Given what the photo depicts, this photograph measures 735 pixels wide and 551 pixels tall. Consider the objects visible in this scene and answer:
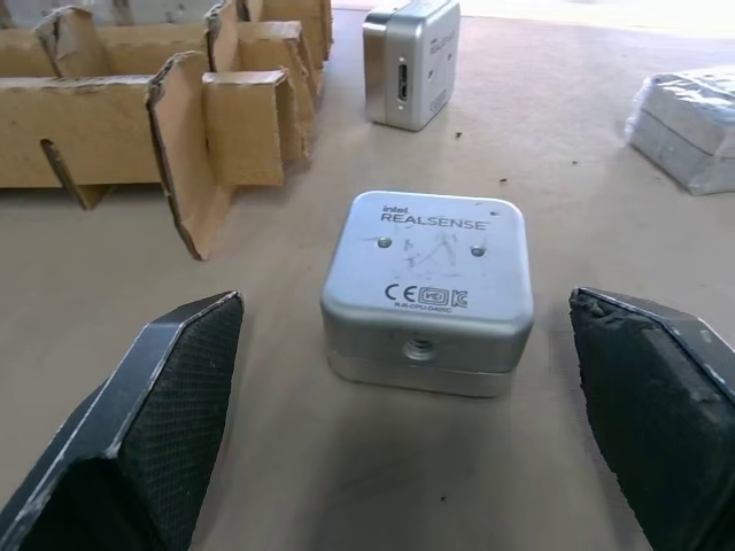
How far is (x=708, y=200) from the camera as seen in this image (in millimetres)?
149

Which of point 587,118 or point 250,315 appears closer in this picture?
point 250,315

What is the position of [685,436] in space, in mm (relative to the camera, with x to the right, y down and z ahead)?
(44, 22, 61)

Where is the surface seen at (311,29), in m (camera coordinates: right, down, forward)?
(-0.020, -0.103, 0.187)

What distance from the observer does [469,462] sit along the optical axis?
0.09 m

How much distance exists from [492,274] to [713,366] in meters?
0.04

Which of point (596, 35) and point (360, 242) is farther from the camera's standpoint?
point (596, 35)

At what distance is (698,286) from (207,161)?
14.0 cm

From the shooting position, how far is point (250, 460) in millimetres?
88

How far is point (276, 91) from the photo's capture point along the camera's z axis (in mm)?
130

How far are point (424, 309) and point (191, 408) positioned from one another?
0.04 meters

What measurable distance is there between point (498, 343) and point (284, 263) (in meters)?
0.07

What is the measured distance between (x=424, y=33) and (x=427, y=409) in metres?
0.13

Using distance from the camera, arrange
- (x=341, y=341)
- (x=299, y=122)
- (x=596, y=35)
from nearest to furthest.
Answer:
(x=341, y=341)
(x=299, y=122)
(x=596, y=35)

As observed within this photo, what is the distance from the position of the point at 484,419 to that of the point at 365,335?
0.104ft

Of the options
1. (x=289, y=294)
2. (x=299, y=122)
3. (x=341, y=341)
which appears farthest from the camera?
(x=299, y=122)

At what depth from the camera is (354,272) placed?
9.2 cm

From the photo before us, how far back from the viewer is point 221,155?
5.34 inches

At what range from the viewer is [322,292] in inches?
3.54

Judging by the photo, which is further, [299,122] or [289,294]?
[299,122]

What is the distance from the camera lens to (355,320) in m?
0.09

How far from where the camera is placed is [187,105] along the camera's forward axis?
120mm

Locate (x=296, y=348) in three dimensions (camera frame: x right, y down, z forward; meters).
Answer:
(-0.015, 0.017, 0.107)
